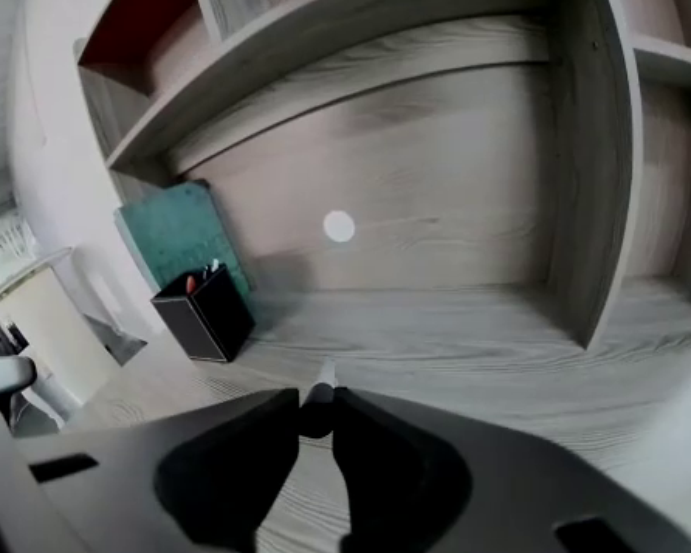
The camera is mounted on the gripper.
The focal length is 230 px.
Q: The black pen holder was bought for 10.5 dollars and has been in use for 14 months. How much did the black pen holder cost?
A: The black pen holder cost 10.5 dollars.
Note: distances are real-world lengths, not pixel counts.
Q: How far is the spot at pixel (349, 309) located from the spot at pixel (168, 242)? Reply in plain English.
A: approx 31.0 centimeters
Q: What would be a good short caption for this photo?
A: Robot gripper facing a wood-grain desk shelf
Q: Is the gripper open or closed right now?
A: The gripper looks closed, with its fingertips together.
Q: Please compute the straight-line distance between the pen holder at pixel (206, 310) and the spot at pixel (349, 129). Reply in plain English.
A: Around 29.5 centimeters.
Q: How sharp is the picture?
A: Rather soft and slightly blurry
